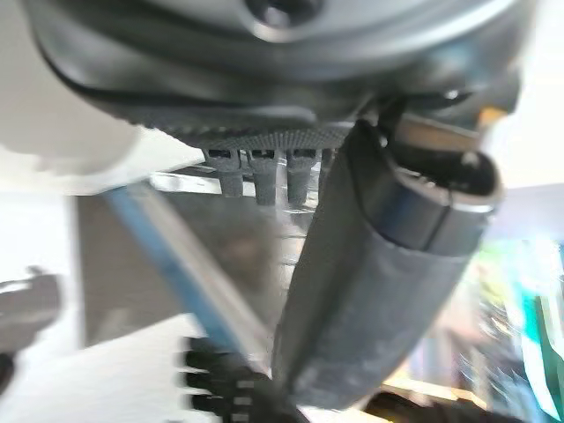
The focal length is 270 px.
the spot at pixel <450, 51> z-depth (mm): 44
depth reading for the spot at pixel <486, 169> (mm): 52
sensor-to-spot at pixel <471, 132> distance (mm): 51
point-to-point distance the spot at pixel <450, 51>–the spot at pixel <126, 73> (mm): 58
more distant: the spot at pixel <413, 259> or the spot at pixel <348, 399>: spot at pixel <348, 399>
the spot at pixel <259, 84> camera range (mm): 53
spatial distance the spot at pixel <486, 169> to the spot at pixel <471, 132> (mm): 8
